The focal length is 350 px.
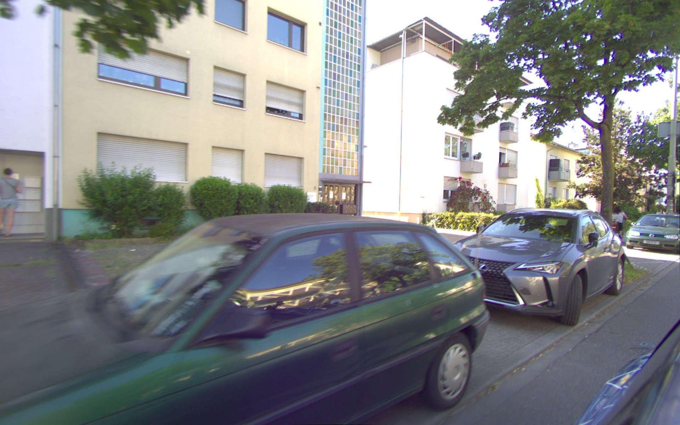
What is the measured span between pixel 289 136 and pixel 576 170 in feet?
129

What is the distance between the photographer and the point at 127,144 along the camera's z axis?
35.7 feet

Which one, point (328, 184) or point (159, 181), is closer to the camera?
point (159, 181)

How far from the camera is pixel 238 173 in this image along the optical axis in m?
13.3

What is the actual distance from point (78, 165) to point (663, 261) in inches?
678

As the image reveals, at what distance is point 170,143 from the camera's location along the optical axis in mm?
11709

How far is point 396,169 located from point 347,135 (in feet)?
23.6

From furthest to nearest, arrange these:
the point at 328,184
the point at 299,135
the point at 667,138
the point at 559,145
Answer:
the point at 559,145, the point at 667,138, the point at 328,184, the point at 299,135

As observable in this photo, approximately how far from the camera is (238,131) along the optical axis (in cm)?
1303

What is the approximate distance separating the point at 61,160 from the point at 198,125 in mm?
3974

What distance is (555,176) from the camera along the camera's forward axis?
3501cm

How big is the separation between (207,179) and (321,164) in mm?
5513

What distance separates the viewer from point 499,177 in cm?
2799

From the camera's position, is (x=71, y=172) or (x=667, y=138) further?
(x=667, y=138)

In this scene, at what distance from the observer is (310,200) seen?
15.2 metres

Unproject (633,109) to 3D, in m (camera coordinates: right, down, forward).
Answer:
(27.41, -8.74, 32.38)

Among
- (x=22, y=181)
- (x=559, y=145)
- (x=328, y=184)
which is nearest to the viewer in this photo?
(x=22, y=181)

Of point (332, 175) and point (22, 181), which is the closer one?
point (22, 181)

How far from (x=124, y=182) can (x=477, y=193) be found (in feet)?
66.1

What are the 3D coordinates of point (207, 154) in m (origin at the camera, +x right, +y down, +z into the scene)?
(-4.49, -1.83, 12.28)

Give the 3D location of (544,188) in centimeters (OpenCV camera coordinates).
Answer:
(2071, -191, 3490)

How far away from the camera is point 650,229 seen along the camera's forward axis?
13456 mm

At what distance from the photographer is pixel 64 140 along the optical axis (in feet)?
32.0
